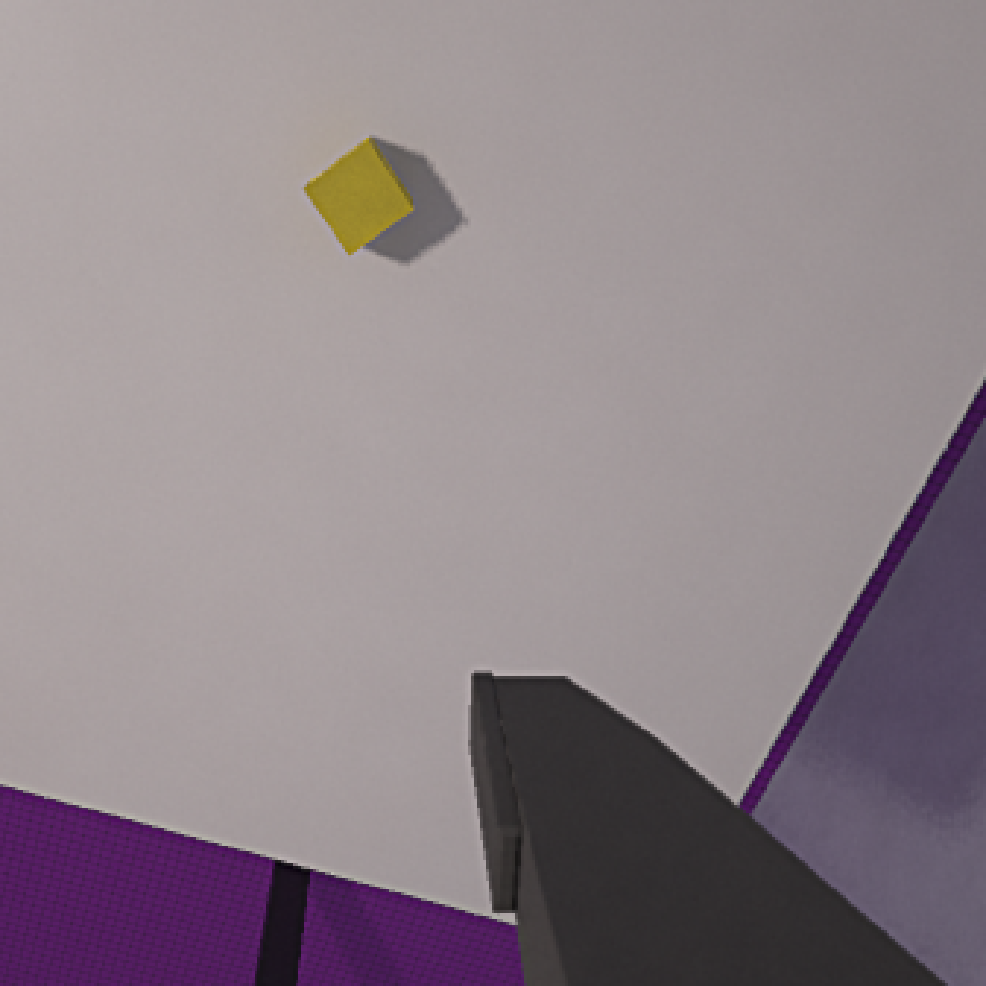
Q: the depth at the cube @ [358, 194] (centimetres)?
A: 34.5 cm
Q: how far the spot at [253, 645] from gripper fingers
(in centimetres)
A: 34.1 cm
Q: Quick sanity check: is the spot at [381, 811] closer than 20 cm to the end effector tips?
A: nope
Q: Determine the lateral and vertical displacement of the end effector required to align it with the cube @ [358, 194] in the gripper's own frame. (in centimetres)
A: right: 1.7 cm, then up: 1.6 cm
